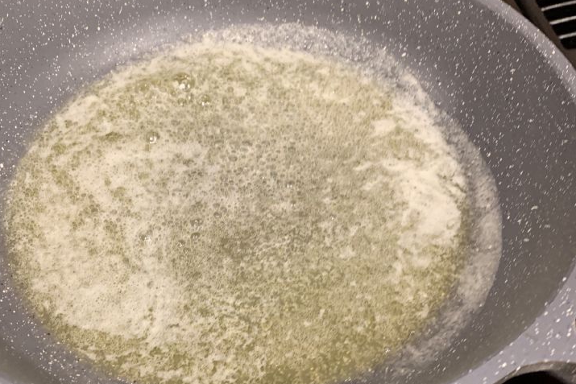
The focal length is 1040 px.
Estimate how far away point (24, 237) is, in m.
0.400
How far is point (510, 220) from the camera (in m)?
0.399
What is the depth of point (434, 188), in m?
0.417
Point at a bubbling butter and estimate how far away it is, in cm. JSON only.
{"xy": [238, 220], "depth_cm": 40.9}
